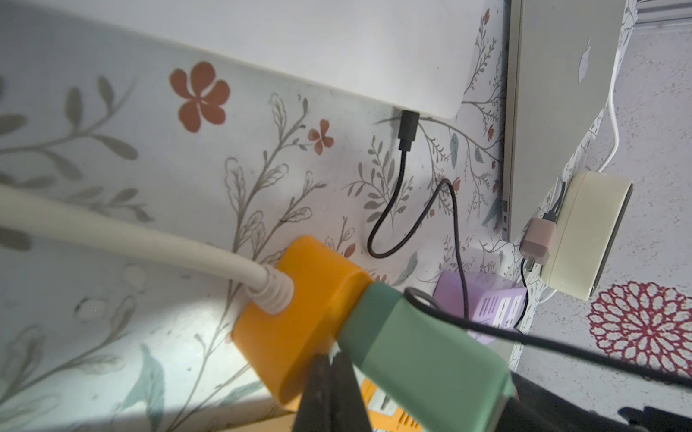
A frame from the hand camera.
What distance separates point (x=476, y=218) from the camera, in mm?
Seen from the camera, point (x=476, y=218) lies at a depth of 228 millimeters.
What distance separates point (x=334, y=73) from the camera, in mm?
Seen from the camera, point (x=334, y=73) lies at a depth of 89 millimeters.
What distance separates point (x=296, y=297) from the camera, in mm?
Seen from the camera, point (x=296, y=297) lies at a depth of 98 millimeters.
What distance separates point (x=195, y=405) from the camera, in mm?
Seen from the camera, point (x=195, y=405) lies at a depth of 103 millimeters.
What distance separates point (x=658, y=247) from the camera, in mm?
Seen from the camera, point (x=658, y=247) lies at a depth of 551 millimeters.
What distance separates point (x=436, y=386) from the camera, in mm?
Seen from the camera, point (x=436, y=386) lies at a depth of 80 millimeters.
